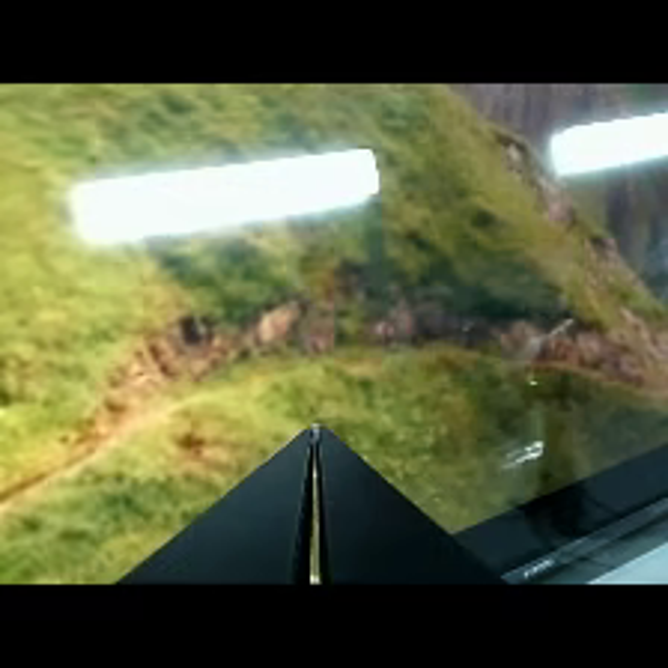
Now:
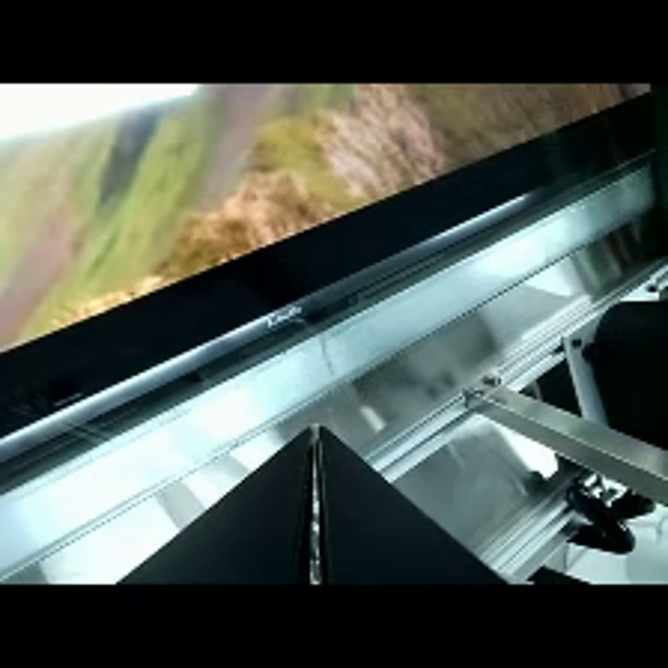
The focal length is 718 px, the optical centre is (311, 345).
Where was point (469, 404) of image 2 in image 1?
out of view
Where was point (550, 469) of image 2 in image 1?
out of view
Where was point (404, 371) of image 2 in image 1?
out of view
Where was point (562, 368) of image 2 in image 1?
out of view
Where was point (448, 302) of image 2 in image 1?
out of view
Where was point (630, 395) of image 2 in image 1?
out of view
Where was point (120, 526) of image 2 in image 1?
out of view
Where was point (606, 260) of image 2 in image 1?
out of view
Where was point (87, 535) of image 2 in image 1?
out of view
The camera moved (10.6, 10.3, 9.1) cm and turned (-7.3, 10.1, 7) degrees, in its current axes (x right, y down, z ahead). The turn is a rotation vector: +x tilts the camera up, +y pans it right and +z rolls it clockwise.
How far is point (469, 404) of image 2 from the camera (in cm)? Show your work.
Same point in image 1: out of view, so can't triangulate
Depth: about 53.6 cm
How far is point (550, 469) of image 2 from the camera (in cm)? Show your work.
Same point in image 1: out of view, so can't triangulate
Depth: about 60.4 cm
